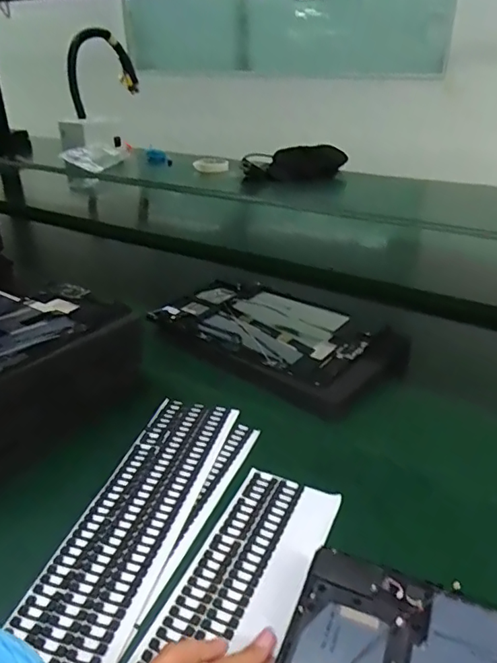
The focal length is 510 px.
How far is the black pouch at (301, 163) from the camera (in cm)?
132.2
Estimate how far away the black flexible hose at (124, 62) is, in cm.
160.4
